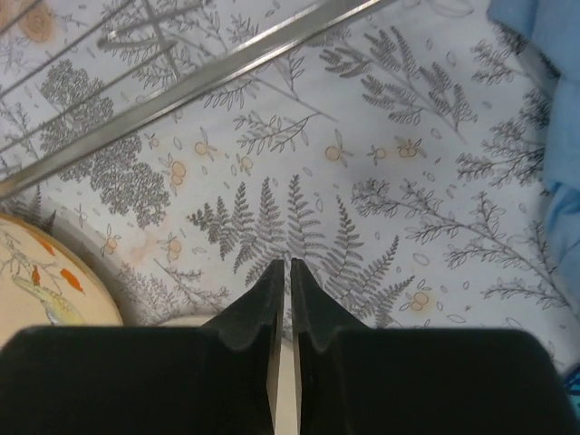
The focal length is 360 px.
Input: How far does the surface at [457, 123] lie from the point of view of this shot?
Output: 19 cm
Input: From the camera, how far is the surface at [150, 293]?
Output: 29 cm
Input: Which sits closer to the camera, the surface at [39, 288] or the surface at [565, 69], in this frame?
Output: the surface at [565, 69]
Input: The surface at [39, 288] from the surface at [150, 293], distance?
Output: 12 cm
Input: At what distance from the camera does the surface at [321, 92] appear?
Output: 20 cm
